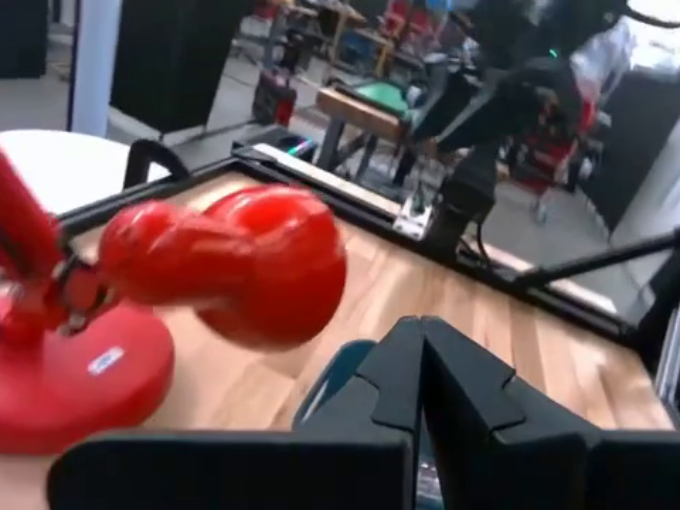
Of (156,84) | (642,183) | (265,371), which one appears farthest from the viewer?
(642,183)

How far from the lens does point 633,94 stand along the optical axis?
3244 mm

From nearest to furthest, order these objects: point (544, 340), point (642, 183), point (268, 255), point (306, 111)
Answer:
point (268, 255)
point (544, 340)
point (642, 183)
point (306, 111)

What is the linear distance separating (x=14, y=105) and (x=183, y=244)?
3465 mm

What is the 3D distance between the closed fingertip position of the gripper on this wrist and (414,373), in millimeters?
35

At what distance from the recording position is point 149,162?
0.674 m

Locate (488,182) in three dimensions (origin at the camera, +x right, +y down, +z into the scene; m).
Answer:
(0.218, -0.107, 0.658)

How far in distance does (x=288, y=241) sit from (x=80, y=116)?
2.834 metres

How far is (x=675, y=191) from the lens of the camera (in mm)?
3146

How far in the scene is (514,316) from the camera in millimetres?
659

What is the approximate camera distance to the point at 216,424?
0.361 m

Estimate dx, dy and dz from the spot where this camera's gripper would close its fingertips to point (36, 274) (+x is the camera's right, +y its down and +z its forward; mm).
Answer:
(-207, -8, 191)

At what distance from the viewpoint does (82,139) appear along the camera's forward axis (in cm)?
116.6

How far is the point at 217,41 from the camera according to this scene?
116.57 inches

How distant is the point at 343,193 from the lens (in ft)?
2.713

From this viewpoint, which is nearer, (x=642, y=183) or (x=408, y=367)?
(x=408, y=367)

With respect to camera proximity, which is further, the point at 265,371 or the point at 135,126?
the point at 135,126

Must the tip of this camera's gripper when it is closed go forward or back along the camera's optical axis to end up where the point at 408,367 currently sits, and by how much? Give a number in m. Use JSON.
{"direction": "back", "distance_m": 0.032}

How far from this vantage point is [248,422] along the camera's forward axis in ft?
1.217

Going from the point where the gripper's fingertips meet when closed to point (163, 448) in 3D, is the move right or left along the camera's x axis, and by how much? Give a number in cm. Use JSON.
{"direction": "left", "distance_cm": 3.4}

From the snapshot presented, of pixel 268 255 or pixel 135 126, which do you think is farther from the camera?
pixel 135 126

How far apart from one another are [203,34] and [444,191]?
2602 millimetres

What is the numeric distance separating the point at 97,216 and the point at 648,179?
3800mm

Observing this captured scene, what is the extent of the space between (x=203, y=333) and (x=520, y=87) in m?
0.350

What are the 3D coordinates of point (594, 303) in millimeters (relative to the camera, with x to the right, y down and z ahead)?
(426, 82, 729)

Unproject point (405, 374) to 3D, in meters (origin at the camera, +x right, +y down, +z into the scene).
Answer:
(0.011, 0.019, 0.073)

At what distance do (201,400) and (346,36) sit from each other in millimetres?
4508
